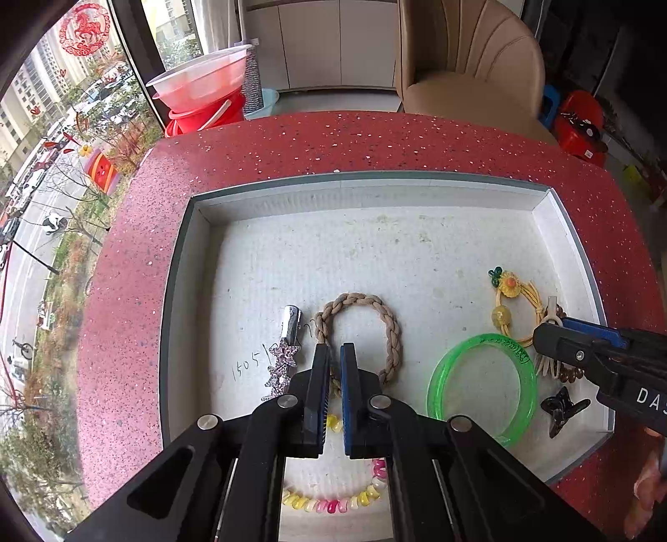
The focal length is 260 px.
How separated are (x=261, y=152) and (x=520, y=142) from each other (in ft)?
1.050

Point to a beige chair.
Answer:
(471, 63)

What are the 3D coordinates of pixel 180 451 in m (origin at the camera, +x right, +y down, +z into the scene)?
(-0.046, 0.049, 0.053)

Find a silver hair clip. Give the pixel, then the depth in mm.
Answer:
(286, 350), 135 mm

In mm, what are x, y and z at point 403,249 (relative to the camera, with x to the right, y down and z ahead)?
(45, -24, 168)

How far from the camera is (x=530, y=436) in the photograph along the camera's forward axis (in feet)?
0.378

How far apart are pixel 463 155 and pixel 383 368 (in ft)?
0.717

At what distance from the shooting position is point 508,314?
0.139 metres

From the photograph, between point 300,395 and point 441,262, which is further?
point 441,262

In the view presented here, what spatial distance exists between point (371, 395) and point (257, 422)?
4.1 cm

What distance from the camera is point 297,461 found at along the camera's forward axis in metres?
0.119

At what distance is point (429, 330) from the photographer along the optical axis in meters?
0.147

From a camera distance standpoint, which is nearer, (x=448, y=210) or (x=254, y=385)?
(x=254, y=385)

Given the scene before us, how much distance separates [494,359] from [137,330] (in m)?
0.255

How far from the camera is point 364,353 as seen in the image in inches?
5.62

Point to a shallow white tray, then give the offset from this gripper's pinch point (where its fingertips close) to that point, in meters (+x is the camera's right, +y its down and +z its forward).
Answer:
(375, 196), offset (0.028, -0.097, 0.041)

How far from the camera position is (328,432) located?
0.412ft

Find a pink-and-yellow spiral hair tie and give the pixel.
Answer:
(334, 503)

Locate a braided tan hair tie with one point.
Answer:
(363, 329)

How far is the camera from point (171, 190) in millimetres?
206

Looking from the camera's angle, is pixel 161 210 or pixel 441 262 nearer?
pixel 441 262

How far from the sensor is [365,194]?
0.556 ft
